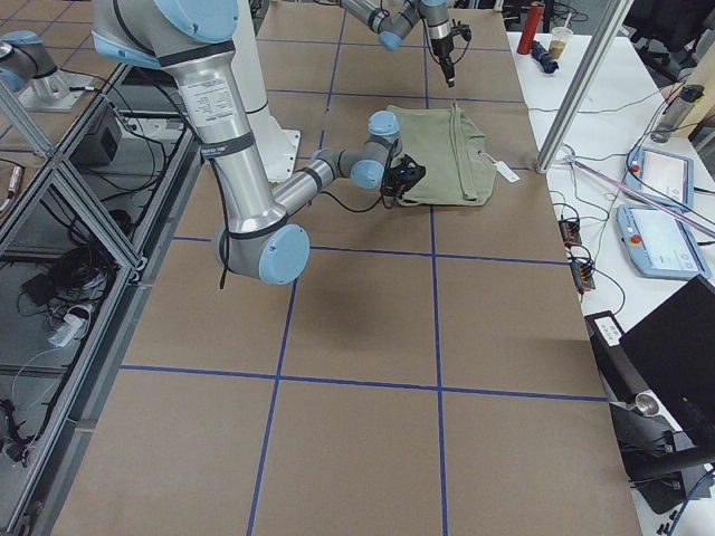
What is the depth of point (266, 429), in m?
0.951
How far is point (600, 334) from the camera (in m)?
1.125
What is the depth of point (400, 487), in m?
0.886
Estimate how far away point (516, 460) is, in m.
0.913
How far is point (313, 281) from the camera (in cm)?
118.3
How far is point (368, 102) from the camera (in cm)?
168.6
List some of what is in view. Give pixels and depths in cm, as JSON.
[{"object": "iced coffee cup", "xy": [561, 36], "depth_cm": 201.4}, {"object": "aluminium frame post", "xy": [613, 18], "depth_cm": 101.8}, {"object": "red water bottle", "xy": [534, 17], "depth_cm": 193.6}, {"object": "aluminium frame rail", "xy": [54, 155], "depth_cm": 154.2}, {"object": "clear bottle black lid", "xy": [676, 108], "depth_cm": 163.9}, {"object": "dark folded umbrella", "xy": [539, 51], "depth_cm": 203.6}]
